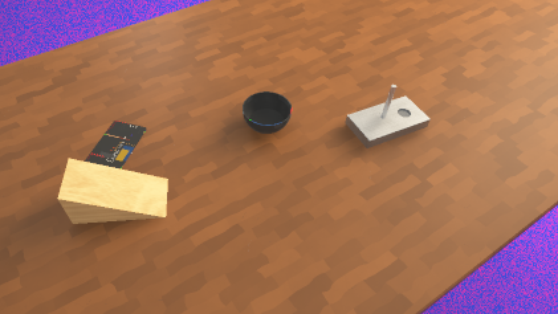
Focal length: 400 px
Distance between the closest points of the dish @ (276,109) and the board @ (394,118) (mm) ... 81
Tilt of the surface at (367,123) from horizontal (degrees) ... 0
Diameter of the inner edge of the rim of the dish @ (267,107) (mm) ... 68
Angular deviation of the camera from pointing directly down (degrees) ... 40
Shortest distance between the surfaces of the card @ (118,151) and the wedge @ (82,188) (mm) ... 17
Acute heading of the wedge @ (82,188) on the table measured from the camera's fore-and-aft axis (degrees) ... 78
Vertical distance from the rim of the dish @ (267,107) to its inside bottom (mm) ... 25
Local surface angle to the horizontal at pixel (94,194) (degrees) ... 26
